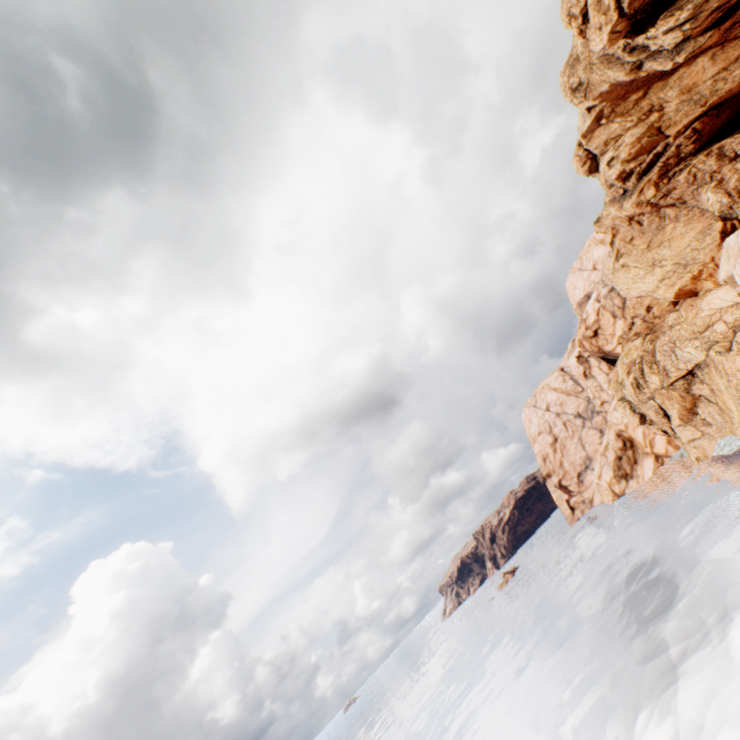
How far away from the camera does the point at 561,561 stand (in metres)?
67.1

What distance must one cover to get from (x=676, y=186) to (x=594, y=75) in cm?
1657

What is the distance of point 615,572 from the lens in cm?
4112

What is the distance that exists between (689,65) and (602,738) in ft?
157

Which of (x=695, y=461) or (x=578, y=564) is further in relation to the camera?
(x=578, y=564)

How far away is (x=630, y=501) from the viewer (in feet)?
194

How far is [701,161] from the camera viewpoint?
35531 millimetres

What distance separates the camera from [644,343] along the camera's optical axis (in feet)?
179

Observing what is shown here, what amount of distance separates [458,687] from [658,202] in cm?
7404

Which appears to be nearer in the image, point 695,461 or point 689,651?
point 689,651

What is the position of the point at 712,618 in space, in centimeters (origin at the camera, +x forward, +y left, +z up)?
(2247, -2082, -1506)

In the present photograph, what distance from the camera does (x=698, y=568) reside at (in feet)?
91.5

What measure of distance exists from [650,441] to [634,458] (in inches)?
200

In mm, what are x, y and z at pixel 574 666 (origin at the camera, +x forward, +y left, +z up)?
(32344, -17840, -25926)

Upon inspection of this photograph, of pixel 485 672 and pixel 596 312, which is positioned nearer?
pixel 485 672

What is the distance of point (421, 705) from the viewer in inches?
2820

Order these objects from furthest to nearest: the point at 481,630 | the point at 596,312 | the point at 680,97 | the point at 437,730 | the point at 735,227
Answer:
the point at 481,630 → the point at 596,312 → the point at 437,730 → the point at 735,227 → the point at 680,97

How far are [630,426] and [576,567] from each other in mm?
27077

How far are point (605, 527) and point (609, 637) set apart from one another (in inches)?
1331

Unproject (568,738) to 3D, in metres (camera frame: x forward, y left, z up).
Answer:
(25.28, -13.55, -25.16)

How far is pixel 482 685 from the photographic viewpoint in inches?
1964

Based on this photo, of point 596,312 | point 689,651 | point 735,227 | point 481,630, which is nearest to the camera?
point 689,651

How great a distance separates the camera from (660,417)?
169 feet
